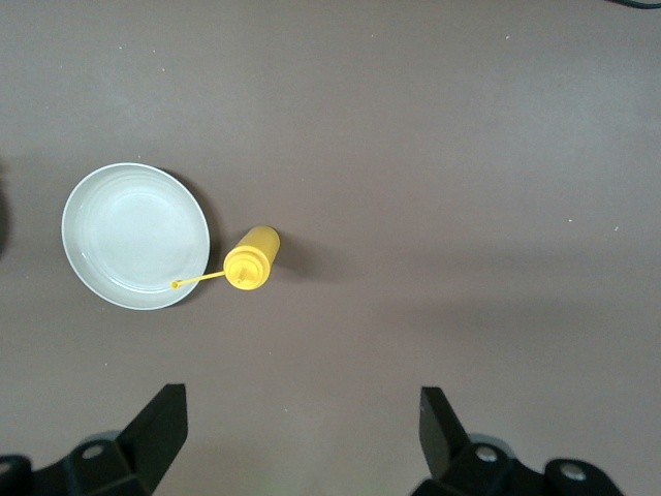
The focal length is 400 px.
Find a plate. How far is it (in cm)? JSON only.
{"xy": [134, 224], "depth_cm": 54.3}
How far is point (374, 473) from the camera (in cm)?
62.5
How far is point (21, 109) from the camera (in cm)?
51.9
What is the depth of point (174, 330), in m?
0.581
